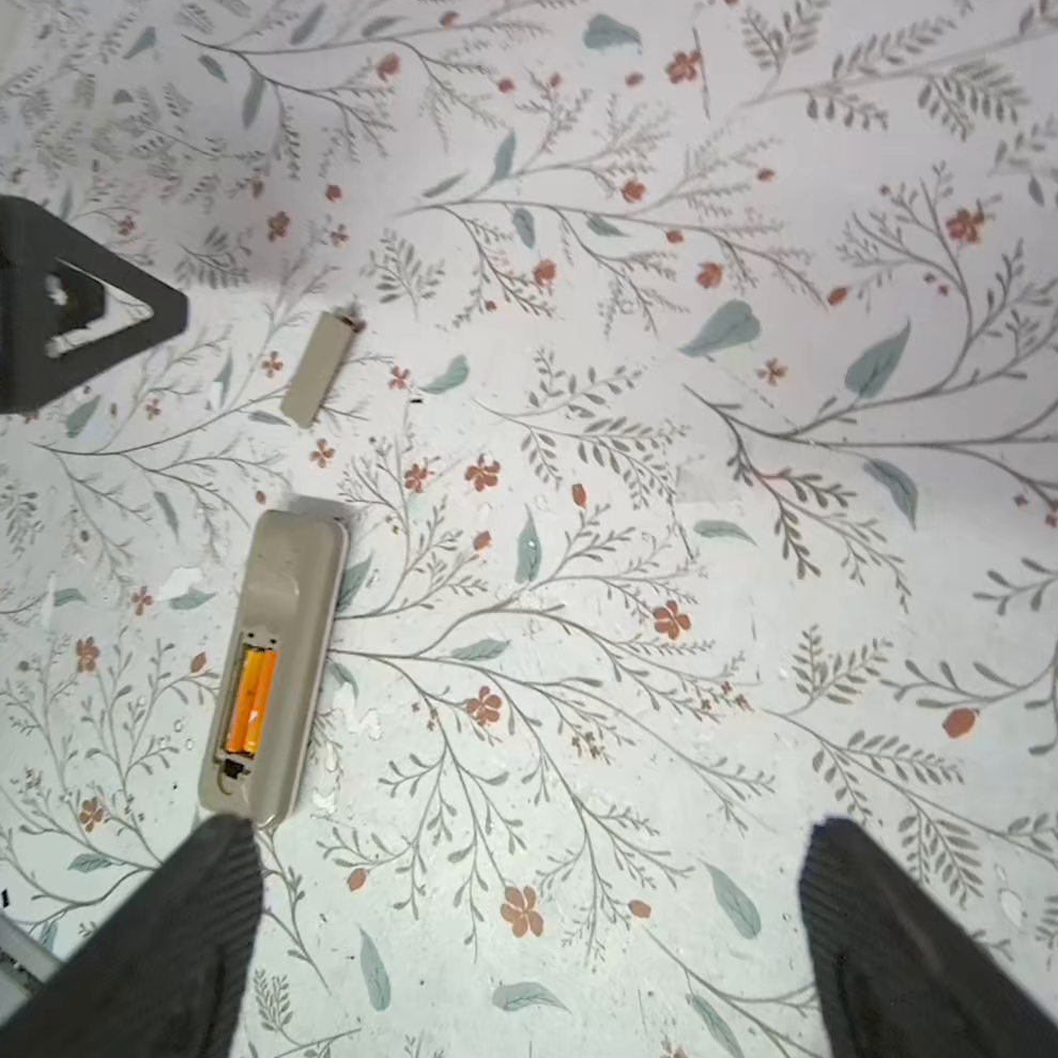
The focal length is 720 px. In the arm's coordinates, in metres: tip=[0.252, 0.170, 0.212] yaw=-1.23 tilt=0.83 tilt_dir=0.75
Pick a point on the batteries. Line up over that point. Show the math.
Batteries: at (251, 699)
Going straight down, the gripper lands at: (732, 737)
Offset right in the picture ≈ -0.212 m
Offset up in the picture ≈ 0.012 m
Picture right, in the arm's axes = (cos(yaw), sin(yaw)) = (cos(-1.23), sin(-1.23)) = (0.334, -0.942)
Picture up, in the arm's axes = (-sin(yaw), cos(yaw)) = (0.942, 0.334)
Move = offset right × picture right + offset up × picture up = -0.212 × (0.334, -0.942) + 0.012 × (0.942, 0.334) = (-0.060, 0.204) m
New position = tip + move = (0.252, 0.170) + (-0.060, 0.204) = (0.192, 0.374) m
Distance to move = √((-0.060)² + 0.204²) = 0.213 m
Lined up before moving (within 0.02 m)? 0.213 ≥ 0.02, so no
